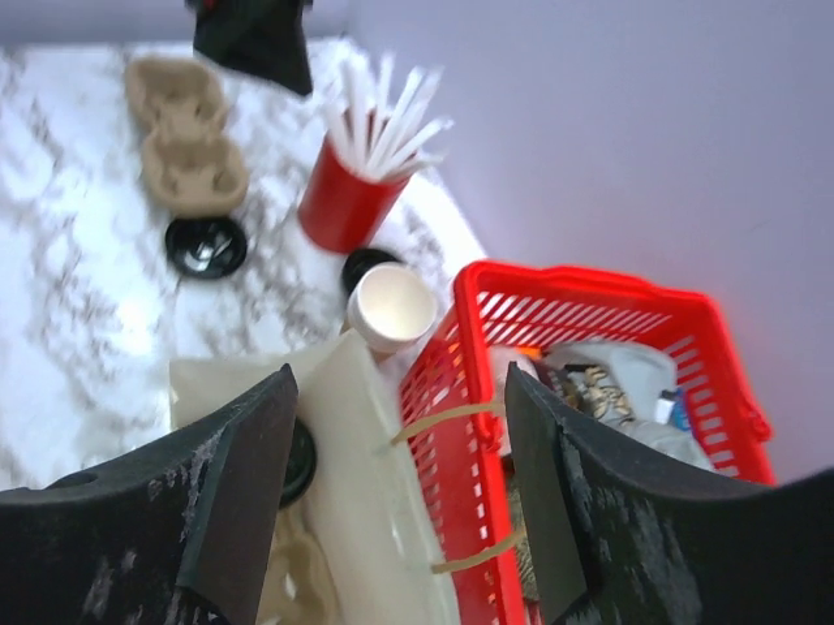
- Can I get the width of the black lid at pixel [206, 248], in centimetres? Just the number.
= 8.5
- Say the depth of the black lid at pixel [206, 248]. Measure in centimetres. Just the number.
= 59.4
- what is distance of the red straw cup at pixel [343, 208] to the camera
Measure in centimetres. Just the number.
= 59.5
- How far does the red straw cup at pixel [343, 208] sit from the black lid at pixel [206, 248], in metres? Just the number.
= 0.166
